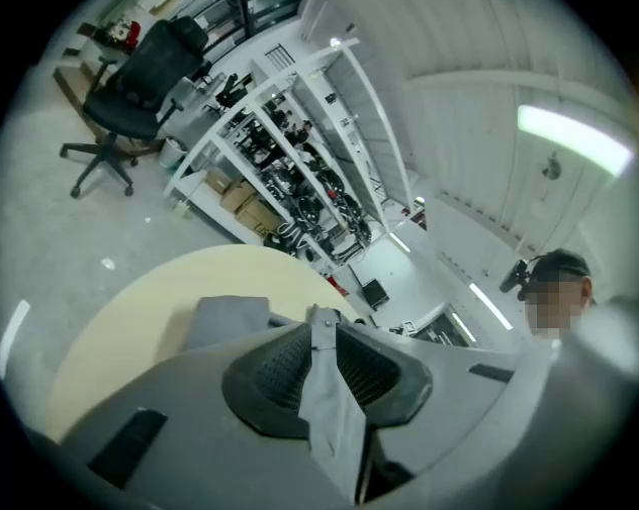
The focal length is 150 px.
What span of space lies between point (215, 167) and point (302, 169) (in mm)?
977

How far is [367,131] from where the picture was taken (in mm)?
1333

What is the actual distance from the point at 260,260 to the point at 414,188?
8.340ft

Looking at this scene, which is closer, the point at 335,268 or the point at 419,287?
the point at 335,268

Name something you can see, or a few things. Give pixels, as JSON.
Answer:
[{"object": "ceiling strip", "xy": [573, 136]}]

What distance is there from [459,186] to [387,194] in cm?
116.2

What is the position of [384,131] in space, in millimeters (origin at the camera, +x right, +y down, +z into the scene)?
(587, -1123, 1088)

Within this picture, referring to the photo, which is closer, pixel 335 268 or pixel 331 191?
pixel 331 191

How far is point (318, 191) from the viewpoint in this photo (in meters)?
1.284

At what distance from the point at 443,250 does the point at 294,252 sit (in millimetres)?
3730

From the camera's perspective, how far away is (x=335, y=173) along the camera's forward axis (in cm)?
141.1

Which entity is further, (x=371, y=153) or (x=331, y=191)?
(x=371, y=153)

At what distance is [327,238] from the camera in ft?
5.764

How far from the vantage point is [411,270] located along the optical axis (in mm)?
4770

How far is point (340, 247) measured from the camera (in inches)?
72.45

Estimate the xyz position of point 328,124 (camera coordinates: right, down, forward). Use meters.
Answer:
(0.068, -1.120, 1.066)

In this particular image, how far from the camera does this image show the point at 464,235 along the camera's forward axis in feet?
7.140

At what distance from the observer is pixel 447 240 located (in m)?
2.836
